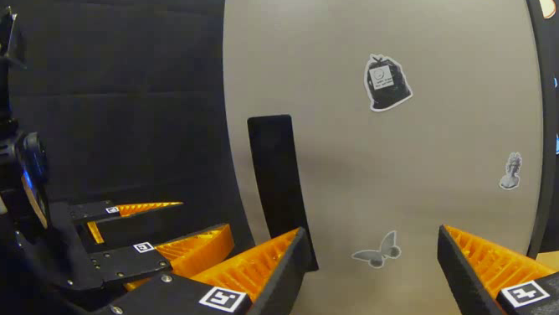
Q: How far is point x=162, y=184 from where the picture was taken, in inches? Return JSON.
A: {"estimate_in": 29}
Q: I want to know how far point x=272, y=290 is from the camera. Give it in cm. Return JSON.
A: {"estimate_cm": 10}
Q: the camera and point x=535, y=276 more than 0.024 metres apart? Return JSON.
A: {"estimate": true}
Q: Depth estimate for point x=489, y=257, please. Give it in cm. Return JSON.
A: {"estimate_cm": 9}
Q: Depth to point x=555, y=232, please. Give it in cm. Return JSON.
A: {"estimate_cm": 52}
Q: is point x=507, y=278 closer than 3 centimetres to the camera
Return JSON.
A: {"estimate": false}
